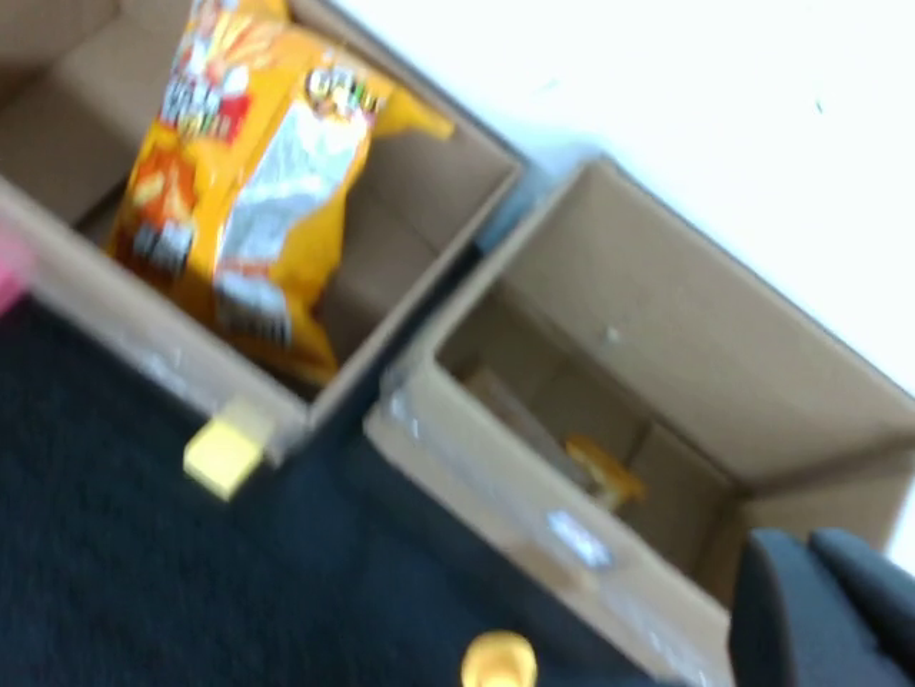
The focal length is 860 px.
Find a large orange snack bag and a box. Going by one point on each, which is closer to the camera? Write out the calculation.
Large orange snack bag: pixel (255, 149), depth: about 49.9 cm
Box: pixel (639, 342), depth: about 62.7 cm
Compare the depths: 49.9 < 62.7
Closer to the camera: large orange snack bag
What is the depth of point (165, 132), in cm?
50.9
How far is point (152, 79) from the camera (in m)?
0.62
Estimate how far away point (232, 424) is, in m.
0.55
